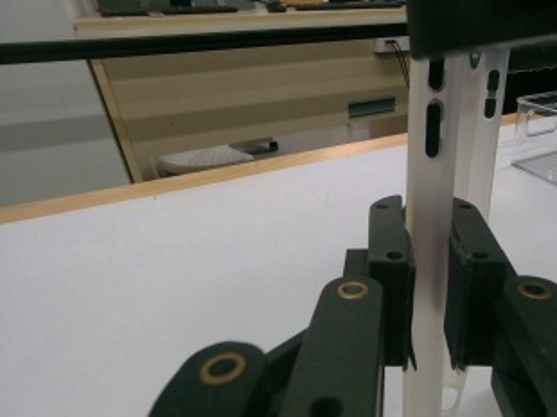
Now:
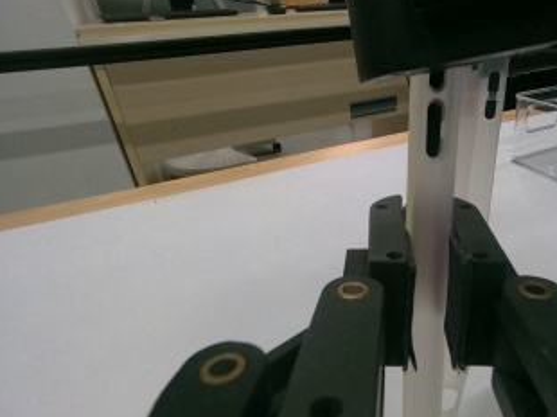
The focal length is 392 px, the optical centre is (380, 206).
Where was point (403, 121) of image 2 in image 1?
[401, 122]
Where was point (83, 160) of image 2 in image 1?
[79, 155]
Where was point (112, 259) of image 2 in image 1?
[110, 255]
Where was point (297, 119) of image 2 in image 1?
[295, 118]
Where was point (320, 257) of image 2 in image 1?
[320, 257]
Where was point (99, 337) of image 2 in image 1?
[97, 333]
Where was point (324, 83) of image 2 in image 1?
[323, 83]
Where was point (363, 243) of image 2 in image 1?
[363, 243]
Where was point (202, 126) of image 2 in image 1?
[199, 123]
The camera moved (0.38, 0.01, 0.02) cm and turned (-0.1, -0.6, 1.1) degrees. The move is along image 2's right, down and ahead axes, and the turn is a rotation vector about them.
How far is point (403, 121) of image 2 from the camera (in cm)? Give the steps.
Same point in image 1: (401, 122)
Lens distortion: small
Corrected for the turn = (401, 122) rotated by (0.1, 0.6, -1.1) degrees = (404, 121)
Shift in x = 404 - 403 = 1 px, too small to triangulate
Estimated depth ~ 172.7 cm
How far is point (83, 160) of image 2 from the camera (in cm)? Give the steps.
Same point in image 1: (79, 155)
Lens distortion: small
Corrected for the turn = (79, 155) rotated by (0.1, 0.6, -1.1) degrees = (84, 160)
Shift in x = 84 - 83 = 1 px, too small to triangulate
Estimated depth ~ 121.7 cm
